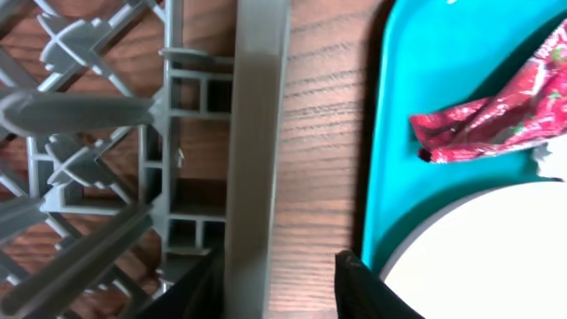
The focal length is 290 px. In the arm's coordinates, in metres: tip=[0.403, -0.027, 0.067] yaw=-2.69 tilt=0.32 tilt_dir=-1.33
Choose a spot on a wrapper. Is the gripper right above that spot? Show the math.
Wrapper: at (496, 124)
Going straight down, the gripper lands at: (273, 199)
Gap right in the image ≈ 0.109 m
Gap up in the image ≈ 0.045 m
Image right, in the arm's axes = (cos(yaw), sin(yaw)) = (cos(-2.69), sin(-2.69)) = (-0.900, -0.436)
Image up, in the arm's axes = (-sin(yaw), cos(yaw)) = (0.436, -0.900)
Move = gap right × image right + gap up × image up = 0.109 × (-0.900, -0.436) + 0.045 × (0.436, -0.900) = (-0.078, -0.088) m
Target = tip + move = (0.403, -0.027) + (-0.078, -0.088) = (0.325, -0.115) m
Distance to move = √((-0.078)² + (-0.088)²) = 0.118 m
Lined up (within 0.02 m)? 0.118 ≥ 0.02, so no
